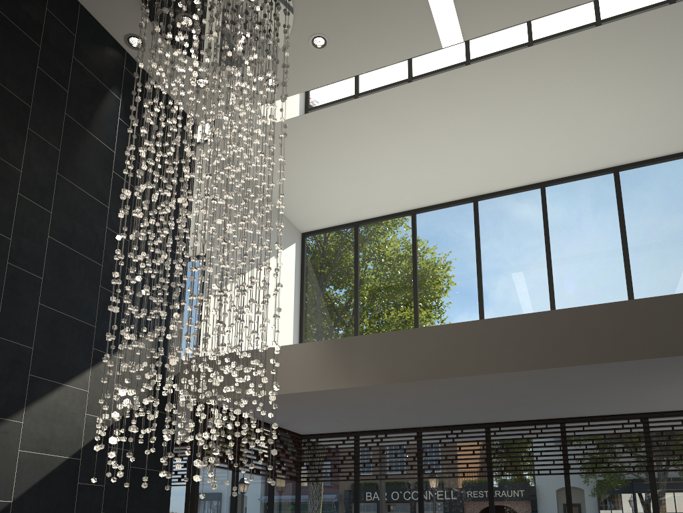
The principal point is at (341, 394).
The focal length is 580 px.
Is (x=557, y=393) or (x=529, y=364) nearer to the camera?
(x=529, y=364)

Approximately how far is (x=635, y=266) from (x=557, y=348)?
2.96 m

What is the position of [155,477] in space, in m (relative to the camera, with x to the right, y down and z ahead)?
(-1.73, 0.77, 5.37)

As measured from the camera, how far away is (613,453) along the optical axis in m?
6.43

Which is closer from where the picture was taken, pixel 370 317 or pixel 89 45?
pixel 89 45

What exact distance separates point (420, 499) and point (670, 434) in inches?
114

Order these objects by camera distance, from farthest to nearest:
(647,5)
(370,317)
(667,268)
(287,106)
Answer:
(370,317) → (667,268) → (287,106) → (647,5)

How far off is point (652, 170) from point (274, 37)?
15.9 ft

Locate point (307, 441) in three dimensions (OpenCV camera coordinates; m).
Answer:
(-0.47, 0.65, 7.95)

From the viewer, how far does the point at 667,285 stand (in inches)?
262

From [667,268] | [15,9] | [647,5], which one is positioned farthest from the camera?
[667,268]

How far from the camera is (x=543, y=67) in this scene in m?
5.65

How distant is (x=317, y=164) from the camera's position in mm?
7173

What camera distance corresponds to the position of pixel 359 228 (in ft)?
27.8

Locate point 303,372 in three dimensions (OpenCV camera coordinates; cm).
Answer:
(-37, -22, 560)

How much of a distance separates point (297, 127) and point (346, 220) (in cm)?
209

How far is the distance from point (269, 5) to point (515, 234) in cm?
420

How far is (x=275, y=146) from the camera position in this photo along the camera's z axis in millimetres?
4434

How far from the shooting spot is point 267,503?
7184 mm

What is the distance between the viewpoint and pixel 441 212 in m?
8.00

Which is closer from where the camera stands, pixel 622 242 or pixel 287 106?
pixel 287 106

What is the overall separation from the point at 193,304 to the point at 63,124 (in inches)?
79.4

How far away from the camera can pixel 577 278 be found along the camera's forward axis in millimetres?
7071
